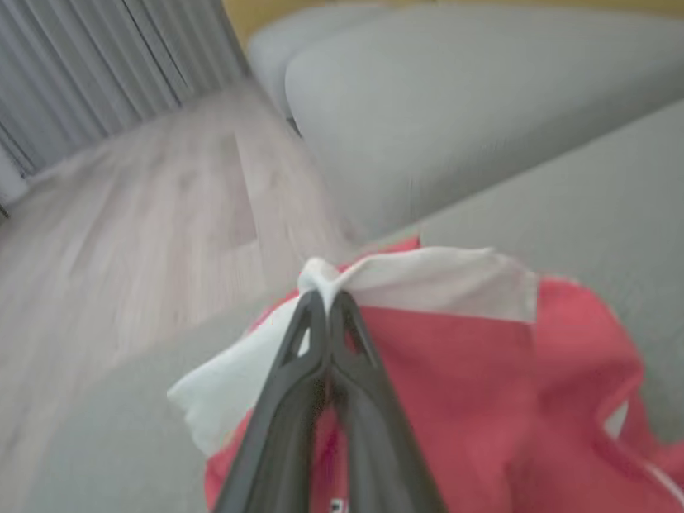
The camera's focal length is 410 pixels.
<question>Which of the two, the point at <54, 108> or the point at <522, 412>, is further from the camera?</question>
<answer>The point at <54, 108> is more distant.</answer>
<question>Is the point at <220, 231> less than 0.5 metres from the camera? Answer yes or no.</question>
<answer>no</answer>
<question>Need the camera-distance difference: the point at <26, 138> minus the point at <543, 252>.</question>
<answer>Around 2.69 metres, I think.</answer>
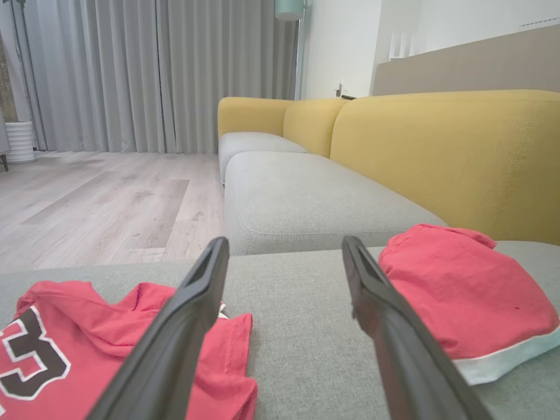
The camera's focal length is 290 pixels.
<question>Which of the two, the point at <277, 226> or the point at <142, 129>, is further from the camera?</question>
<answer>The point at <142, 129> is more distant.</answer>
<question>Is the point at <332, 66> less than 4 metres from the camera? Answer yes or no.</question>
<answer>yes</answer>
